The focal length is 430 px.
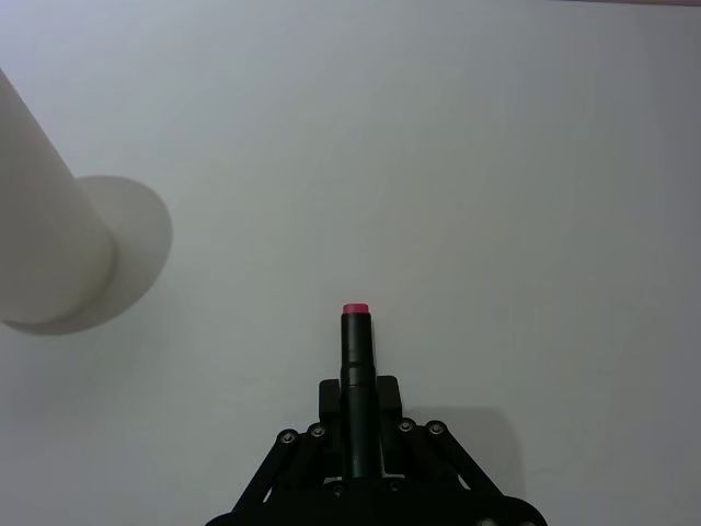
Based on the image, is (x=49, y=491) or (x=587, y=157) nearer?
(x=49, y=491)

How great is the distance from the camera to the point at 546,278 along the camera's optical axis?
0.759ft

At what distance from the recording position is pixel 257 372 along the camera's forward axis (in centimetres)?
21.3

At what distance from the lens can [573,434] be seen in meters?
0.199

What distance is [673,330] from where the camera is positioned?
219mm

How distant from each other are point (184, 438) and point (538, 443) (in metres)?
0.165

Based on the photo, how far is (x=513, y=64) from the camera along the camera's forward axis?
0.294 meters

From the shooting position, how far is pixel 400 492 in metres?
0.108

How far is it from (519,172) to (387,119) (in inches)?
3.47

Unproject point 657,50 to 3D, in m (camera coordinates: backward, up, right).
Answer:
(-0.298, 0.148, 0.216)

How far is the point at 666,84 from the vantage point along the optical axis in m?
0.287

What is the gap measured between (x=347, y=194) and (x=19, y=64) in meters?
0.255

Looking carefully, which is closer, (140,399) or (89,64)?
(140,399)

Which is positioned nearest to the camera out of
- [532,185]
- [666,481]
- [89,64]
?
[666,481]

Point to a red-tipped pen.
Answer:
(356, 341)

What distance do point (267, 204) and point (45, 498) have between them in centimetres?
17.6

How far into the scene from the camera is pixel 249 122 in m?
0.275

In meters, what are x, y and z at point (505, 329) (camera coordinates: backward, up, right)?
(-0.220, -0.034, 0.081)
